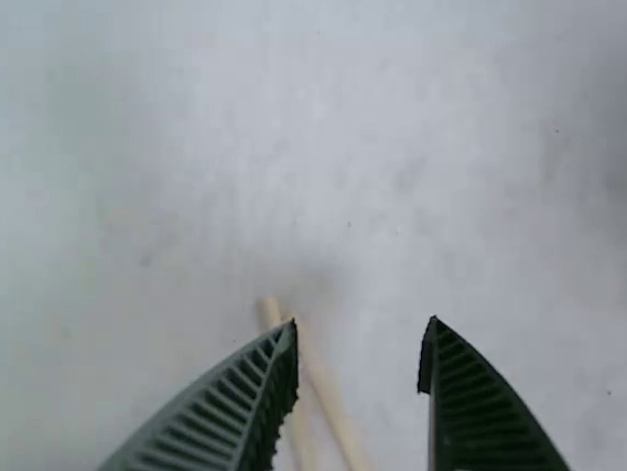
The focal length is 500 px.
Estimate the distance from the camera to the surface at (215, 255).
16.3 centimetres

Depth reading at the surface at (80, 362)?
16.5 centimetres

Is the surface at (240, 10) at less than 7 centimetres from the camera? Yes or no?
no

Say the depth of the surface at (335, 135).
16.3 centimetres

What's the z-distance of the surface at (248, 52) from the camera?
16.9 centimetres

